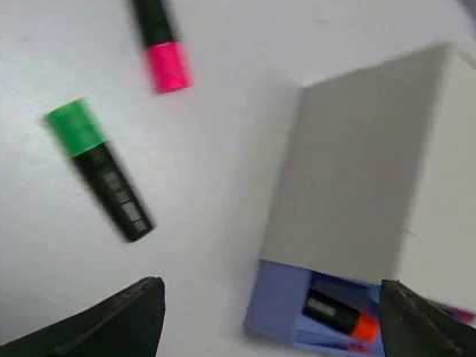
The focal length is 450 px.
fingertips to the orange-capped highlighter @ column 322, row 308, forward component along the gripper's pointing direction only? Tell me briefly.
Roughly 13.7 cm ahead of the tips.
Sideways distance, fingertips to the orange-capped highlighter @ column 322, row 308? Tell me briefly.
Around 4.0 cm to the right.
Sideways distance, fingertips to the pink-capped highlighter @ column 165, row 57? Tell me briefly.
Looks like 8.6 cm to the left.
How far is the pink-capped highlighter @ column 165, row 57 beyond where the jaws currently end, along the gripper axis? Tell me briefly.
Around 23.3 cm forward.
